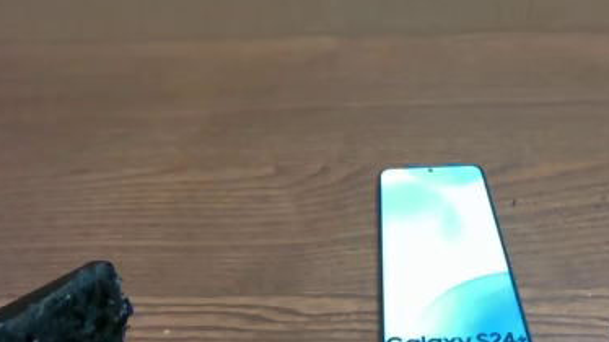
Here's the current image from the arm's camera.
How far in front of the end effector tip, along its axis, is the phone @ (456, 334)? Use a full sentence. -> Along the gripper's pointing direction, the phone @ (456, 334) lies ahead of the fingertips by 4.6 inches.
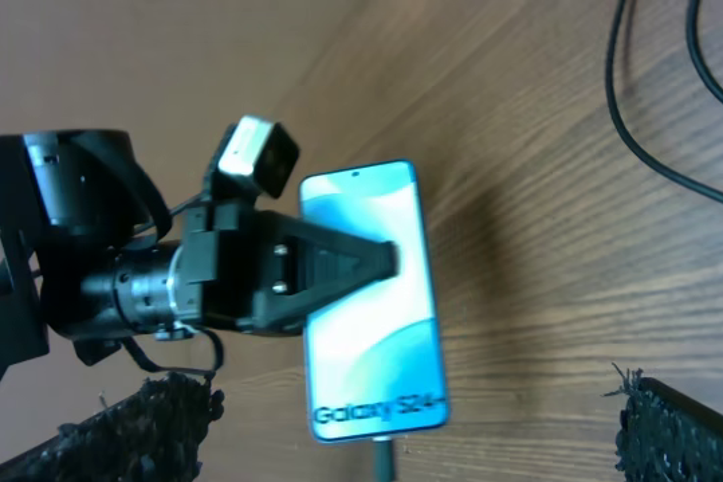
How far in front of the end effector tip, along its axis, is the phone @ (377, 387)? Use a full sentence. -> Along the gripper's pointing direction, the phone @ (377, 387) lies ahead of the fingertips by 4.2 inches.
